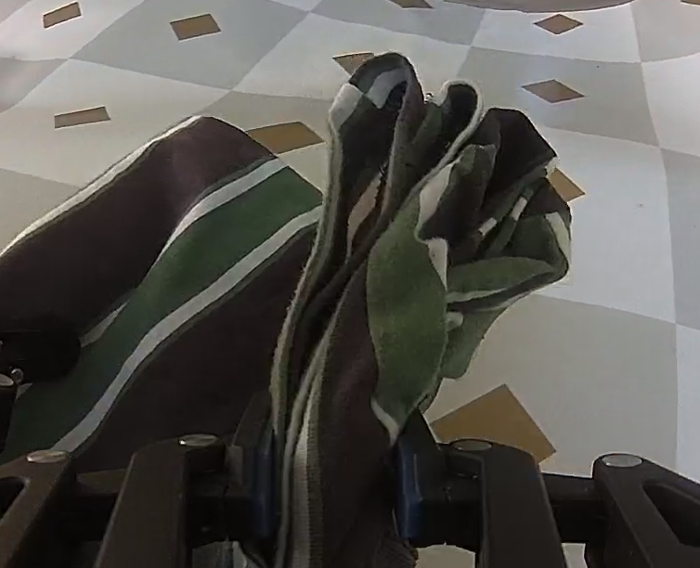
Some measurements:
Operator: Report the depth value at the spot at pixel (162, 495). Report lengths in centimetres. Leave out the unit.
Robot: 8
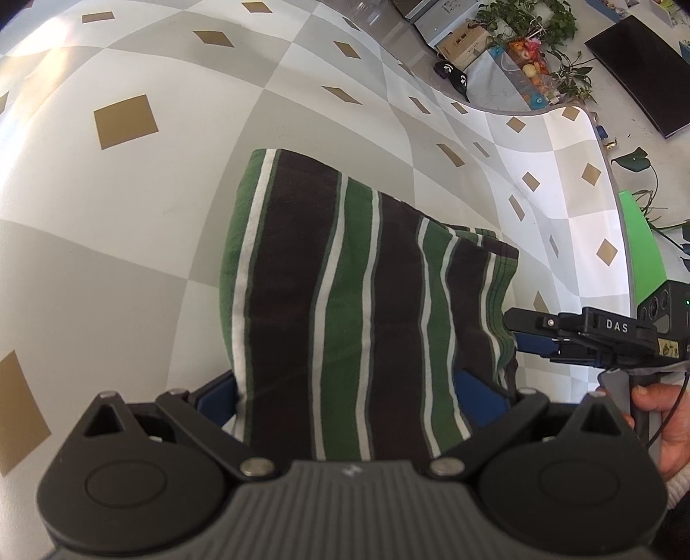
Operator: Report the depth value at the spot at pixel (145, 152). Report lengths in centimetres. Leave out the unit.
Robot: 16
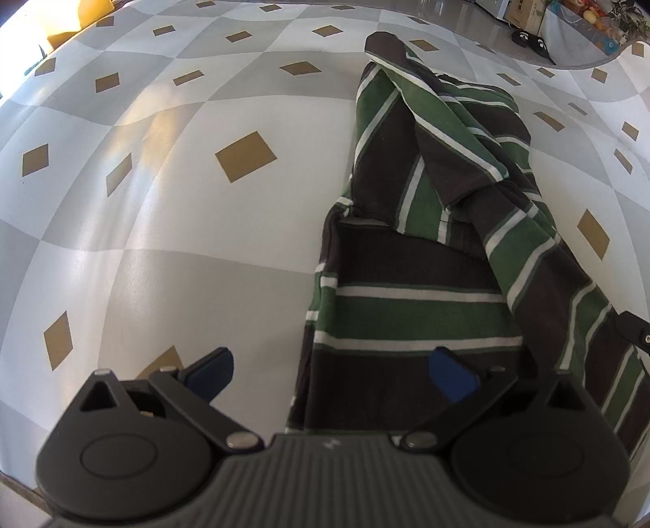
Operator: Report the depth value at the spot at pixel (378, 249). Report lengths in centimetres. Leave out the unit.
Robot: 19
